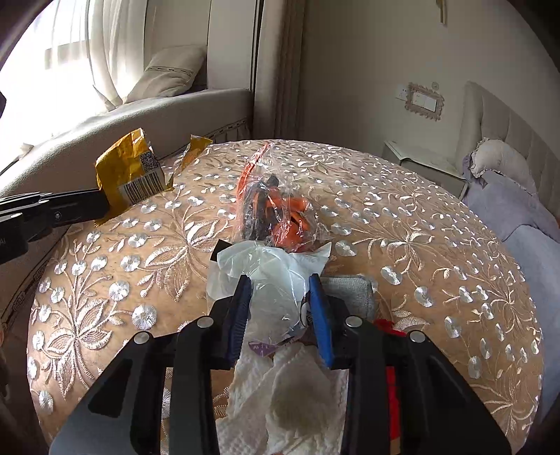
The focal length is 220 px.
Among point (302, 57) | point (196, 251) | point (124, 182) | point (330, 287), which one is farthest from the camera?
point (302, 57)

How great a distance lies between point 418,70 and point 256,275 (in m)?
1.50

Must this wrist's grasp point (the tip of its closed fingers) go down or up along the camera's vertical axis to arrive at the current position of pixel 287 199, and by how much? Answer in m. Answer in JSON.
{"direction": "up", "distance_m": 0.066}

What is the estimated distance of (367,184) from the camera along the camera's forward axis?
35.7 centimetres

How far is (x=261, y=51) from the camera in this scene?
64.8 centimetres

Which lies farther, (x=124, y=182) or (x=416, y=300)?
(x=416, y=300)

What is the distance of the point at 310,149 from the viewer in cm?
47.2

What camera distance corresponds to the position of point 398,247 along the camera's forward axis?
23.0 cm

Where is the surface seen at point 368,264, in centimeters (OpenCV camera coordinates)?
(9.2, 3.5, 20.7)

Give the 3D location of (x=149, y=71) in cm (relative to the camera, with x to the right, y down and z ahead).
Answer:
(-65.3, -79.6, 70.9)

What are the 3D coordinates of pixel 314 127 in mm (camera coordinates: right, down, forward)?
(225, -652, 1251)

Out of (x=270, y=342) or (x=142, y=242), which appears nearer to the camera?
(x=270, y=342)

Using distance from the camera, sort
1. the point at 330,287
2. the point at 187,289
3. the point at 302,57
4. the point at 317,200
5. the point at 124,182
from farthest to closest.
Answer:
the point at 302,57 > the point at 317,200 > the point at 187,289 > the point at 330,287 > the point at 124,182

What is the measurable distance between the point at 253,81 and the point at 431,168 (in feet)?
3.20

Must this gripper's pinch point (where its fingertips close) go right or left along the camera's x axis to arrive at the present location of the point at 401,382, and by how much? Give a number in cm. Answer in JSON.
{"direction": "right", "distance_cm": 4.2}

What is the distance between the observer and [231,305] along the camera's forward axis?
8.9cm

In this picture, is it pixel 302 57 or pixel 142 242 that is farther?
pixel 302 57

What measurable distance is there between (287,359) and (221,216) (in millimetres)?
184

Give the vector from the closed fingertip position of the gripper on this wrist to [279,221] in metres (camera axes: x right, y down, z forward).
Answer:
(-0.001, -0.044, 0.061)

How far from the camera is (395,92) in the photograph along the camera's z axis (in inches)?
38.39

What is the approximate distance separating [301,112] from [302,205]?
48.62 inches

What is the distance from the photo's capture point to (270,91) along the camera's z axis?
74.4 cm

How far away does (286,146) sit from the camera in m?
0.47

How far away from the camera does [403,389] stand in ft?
0.16

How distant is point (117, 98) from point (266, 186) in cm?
117.7

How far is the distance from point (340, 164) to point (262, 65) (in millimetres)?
620

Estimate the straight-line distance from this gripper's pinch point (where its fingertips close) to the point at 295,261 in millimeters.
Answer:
20
